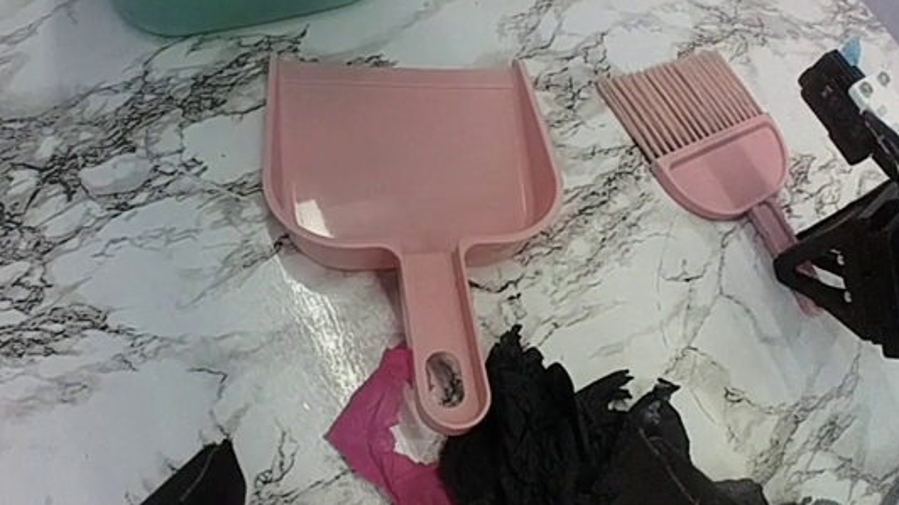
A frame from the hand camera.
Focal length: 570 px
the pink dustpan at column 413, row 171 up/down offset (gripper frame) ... 1.1 inches down
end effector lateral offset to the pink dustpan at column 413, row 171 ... 0.4 inches left
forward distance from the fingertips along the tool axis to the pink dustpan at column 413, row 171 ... 8.0 inches
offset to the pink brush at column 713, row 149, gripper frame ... 7.0 inches right, then 1.2 inches down, then 9.7 inches forward
